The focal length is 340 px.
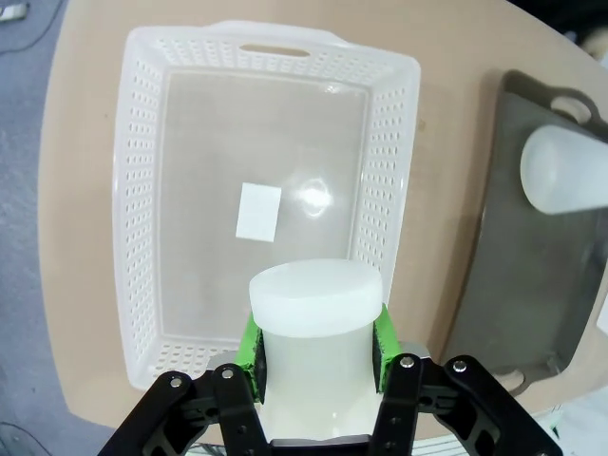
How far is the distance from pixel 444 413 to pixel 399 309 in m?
0.265

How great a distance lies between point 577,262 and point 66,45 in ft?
2.238

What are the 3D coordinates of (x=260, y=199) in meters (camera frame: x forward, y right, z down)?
(0.307, -0.039, -0.029)

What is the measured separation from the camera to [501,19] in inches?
11.70

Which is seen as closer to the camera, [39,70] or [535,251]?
[535,251]

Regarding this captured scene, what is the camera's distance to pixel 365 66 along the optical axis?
240 mm

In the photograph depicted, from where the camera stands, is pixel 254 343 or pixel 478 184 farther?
pixel 478 184

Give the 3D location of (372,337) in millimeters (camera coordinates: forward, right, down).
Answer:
(124, 26, 40)

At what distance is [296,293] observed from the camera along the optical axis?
116mm

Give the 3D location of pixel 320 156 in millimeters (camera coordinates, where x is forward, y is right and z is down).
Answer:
(306, 15, -69)

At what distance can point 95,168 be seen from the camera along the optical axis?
0.912ft

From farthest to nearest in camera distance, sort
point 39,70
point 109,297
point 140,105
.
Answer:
point 39,70
point 109,297
point 140,105

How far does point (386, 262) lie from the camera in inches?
10.22

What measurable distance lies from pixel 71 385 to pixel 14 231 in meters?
1.176

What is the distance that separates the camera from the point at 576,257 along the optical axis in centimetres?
38.3

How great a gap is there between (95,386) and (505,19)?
0.647m

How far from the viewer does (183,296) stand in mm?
317

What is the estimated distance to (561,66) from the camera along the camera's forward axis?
32.0cm

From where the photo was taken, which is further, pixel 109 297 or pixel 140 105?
pixel 109 297

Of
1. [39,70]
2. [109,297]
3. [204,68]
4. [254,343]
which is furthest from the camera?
[39,70]

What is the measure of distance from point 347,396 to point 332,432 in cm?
1.8

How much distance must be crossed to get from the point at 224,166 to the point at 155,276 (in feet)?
0.407

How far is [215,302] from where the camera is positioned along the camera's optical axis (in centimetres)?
32.3
